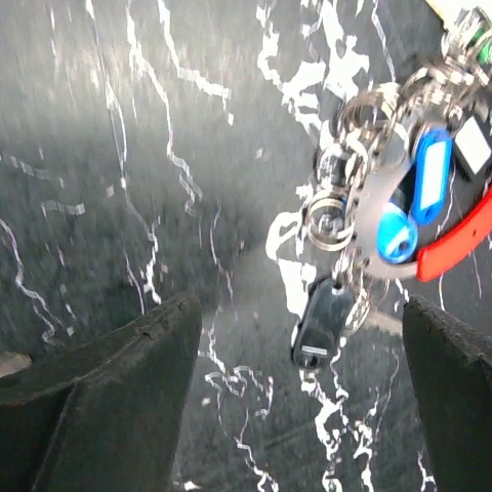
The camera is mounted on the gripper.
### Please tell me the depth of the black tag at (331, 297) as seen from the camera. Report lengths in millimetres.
215 mm

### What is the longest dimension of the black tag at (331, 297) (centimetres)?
4.4 cm

